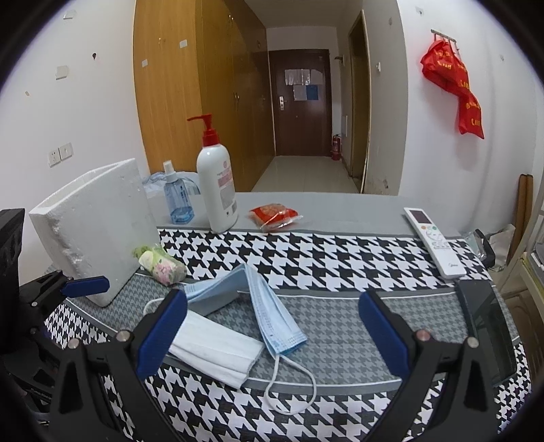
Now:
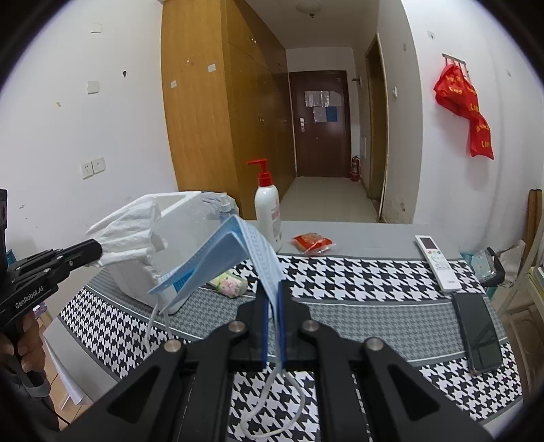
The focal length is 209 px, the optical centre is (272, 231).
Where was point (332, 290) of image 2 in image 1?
[295, 275]
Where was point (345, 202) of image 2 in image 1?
[325, 180]
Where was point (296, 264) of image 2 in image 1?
[251, 242]
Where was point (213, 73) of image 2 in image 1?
[184, 49]
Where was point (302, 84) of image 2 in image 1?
[282, 63]
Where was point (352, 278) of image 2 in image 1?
[323, 259]
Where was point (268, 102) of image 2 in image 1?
[245, 79]
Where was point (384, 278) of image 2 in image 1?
[365, 260]
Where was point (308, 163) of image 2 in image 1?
[288, 142]
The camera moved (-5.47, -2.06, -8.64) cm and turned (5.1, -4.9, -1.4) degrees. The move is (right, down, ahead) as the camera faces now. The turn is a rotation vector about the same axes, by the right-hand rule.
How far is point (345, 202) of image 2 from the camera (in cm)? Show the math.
In image 1: (325, 180)
Lens distortion: small
Without the rotation = (325, 180) rotated by (-5.1, 4.9, 1.4) degrees = (344, 200)
Shift in y = 200 - 202 = -2 px, too small to triangulate
Estimated depth ≈ 263.7 cm
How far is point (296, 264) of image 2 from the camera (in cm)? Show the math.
In image 1: (251, 242)
Lens distortion: small
Without the rotation = (251, 242) rotated by (-5.1, 4.9, 1.4) degrees = (268, 260)
Shift in x = 268 - 296 = -28 px
Pixels from centre = 268 - 272 = -4 px
Depth = (focal length * move right - pixels from centre * move ahead) / shift = (209 * (-5.47) - (-4) * (-8.64)) / (-28) = (-1143.23 - 34.56) / (-28) = -1177.79 / (-28) = 42.1 cm
